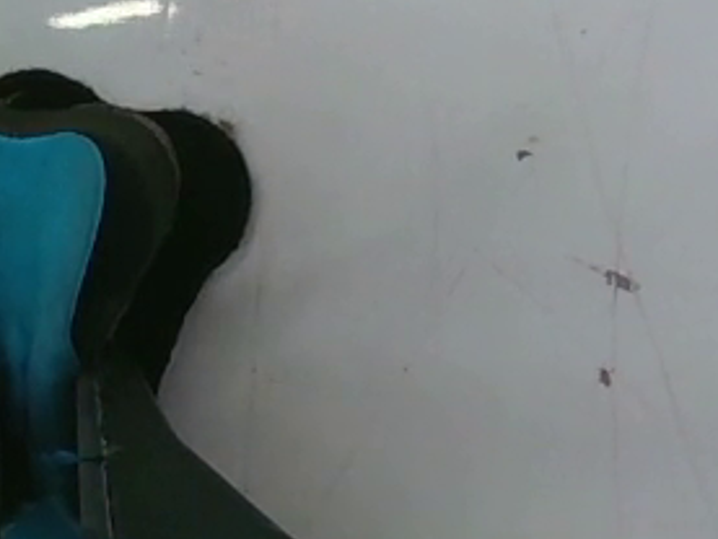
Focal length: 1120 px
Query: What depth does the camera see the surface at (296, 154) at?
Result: About 13.2 cm
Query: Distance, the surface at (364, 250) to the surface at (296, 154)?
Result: About 1.4 cm
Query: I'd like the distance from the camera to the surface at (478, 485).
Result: About 14.9 cm
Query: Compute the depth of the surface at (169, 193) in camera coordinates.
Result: About 12.5 cm
